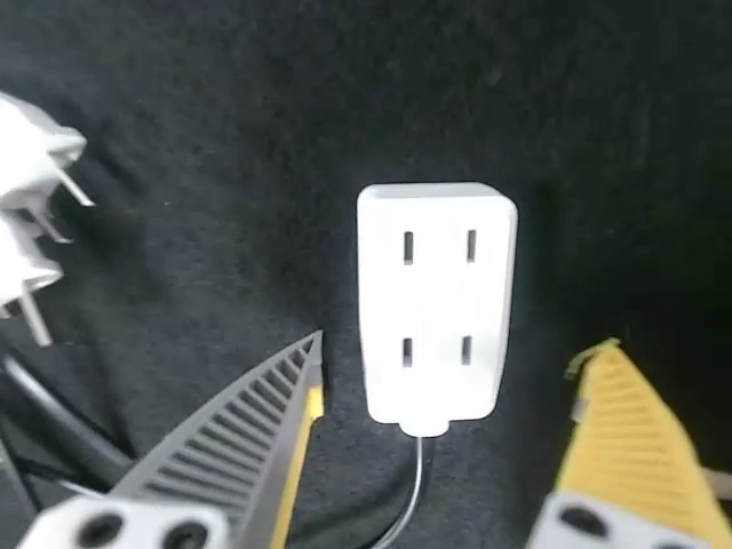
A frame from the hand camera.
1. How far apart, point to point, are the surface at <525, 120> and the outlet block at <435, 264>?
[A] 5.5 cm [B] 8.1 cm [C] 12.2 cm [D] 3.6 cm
D
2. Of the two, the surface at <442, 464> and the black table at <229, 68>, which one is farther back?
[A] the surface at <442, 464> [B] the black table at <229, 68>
A
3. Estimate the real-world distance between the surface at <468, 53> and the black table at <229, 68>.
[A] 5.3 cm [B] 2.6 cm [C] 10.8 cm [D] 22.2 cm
A
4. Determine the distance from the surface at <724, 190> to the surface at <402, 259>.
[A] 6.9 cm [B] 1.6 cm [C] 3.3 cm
A
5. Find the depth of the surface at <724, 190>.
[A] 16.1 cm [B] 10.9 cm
B
